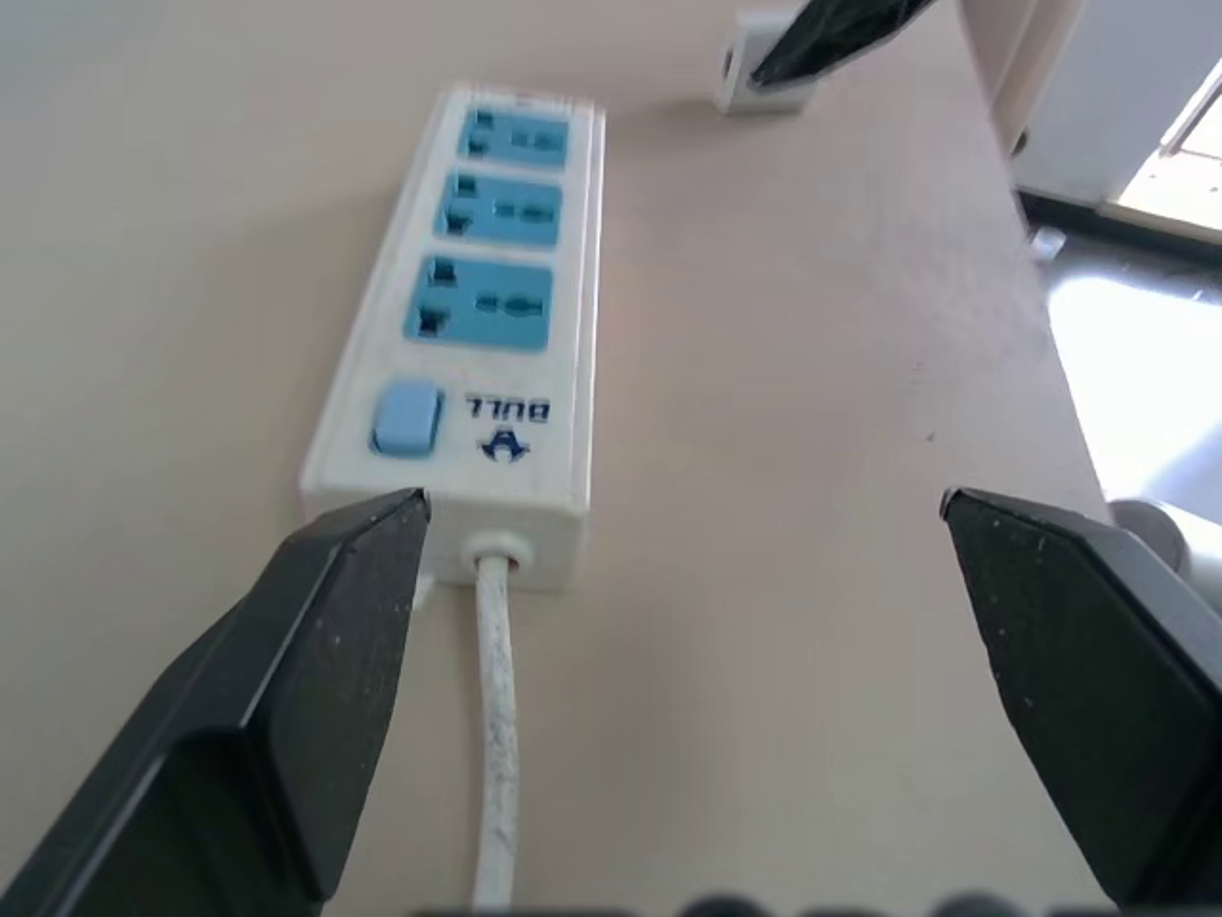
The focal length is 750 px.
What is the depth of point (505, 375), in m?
0.165
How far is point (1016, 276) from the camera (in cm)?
27.8
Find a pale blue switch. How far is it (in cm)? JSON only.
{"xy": [409, 405], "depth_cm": 15.3}
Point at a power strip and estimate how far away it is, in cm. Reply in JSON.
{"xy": [461, 400], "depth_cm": 15.9}
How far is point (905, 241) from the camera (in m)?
0.286
